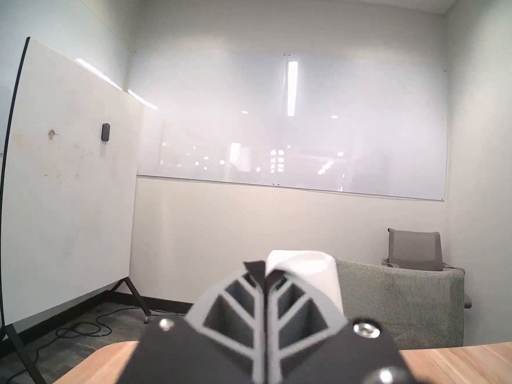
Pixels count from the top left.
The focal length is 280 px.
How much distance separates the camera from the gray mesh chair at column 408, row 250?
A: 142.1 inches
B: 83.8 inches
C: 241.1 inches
B
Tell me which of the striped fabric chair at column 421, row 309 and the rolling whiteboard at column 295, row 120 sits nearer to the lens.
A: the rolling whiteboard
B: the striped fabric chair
B
